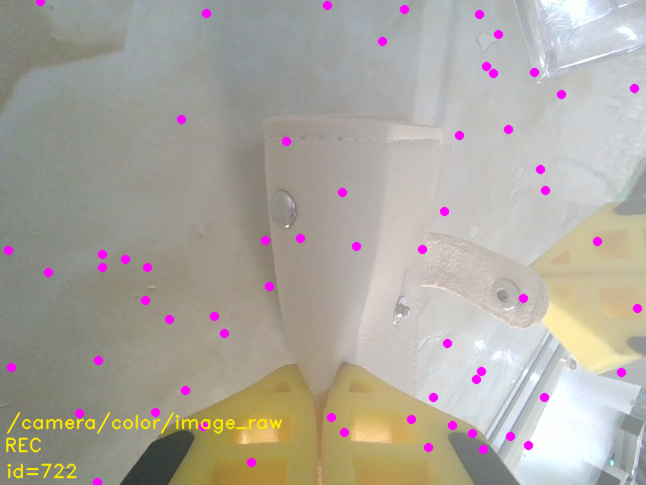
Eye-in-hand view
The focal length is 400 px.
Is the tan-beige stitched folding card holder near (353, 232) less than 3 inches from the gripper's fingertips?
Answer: yes
